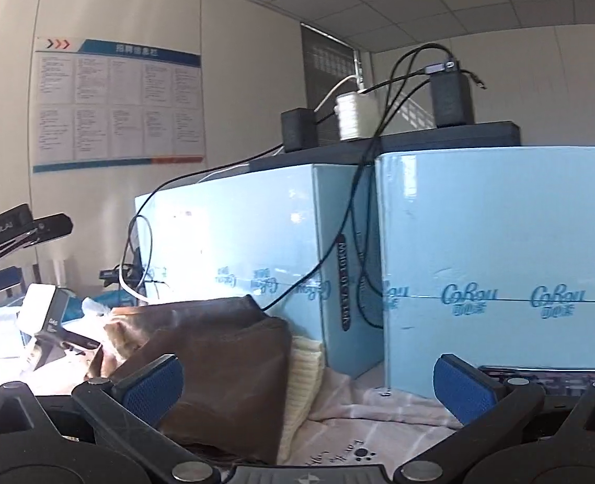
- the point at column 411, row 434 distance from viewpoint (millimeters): 334
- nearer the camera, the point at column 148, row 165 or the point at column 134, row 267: point at column 134, row 267
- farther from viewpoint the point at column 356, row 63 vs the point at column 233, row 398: point at column 356, row 63
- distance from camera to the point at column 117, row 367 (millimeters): 451
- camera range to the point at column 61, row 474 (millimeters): 47
